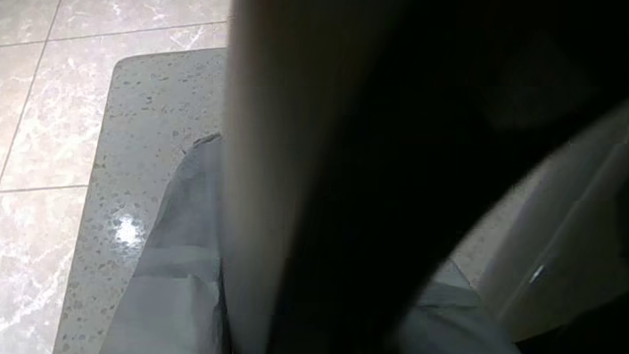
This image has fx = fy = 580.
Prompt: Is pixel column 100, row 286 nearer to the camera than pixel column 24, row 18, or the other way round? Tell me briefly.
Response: pixel column 100, row 286

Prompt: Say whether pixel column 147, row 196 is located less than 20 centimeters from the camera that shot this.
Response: no

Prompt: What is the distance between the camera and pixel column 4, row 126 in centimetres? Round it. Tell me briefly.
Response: Estimated at 147 centimeters.

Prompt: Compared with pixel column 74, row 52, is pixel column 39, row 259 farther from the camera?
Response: no

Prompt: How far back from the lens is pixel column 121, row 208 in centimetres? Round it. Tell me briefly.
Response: Depth: 29 centimeters.

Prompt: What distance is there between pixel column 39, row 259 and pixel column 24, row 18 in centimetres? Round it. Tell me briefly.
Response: Approximately 96 centimeters.

